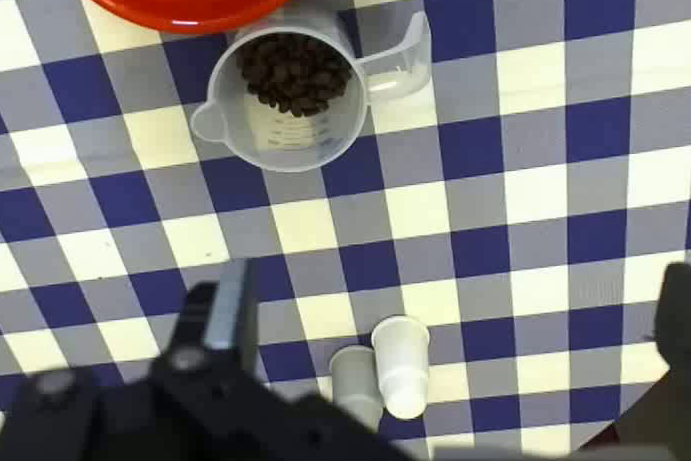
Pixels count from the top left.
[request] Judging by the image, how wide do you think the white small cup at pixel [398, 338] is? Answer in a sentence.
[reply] From the image, the width of the white small cup at pixel [398, 338] is estimated at 3.8 cm.
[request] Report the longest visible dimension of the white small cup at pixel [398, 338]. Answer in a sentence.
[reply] The actual length of the white small cup at pixel [398, 338] is close to 7.8 cm.
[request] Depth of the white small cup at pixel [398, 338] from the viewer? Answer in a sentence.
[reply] The distance from the camera to the white small cup at pixel [398, 338] is 56.4 cm.
